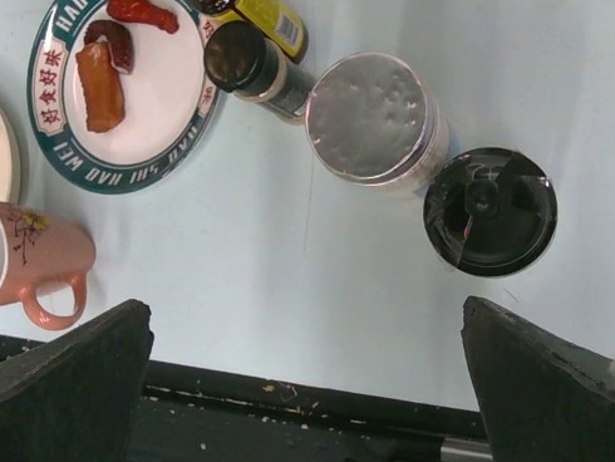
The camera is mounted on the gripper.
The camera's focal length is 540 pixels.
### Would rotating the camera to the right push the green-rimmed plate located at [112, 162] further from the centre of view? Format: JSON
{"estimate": "yes"}

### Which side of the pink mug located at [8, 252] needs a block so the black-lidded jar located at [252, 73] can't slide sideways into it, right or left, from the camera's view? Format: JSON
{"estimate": "right"}

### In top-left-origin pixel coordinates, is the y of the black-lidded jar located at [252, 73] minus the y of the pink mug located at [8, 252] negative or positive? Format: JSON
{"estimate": "negative"}

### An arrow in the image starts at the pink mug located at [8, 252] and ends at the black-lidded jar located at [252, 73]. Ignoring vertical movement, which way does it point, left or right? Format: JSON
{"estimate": "right"}

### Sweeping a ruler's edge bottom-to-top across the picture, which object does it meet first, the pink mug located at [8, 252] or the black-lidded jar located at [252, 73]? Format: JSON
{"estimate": "the pink mug"}

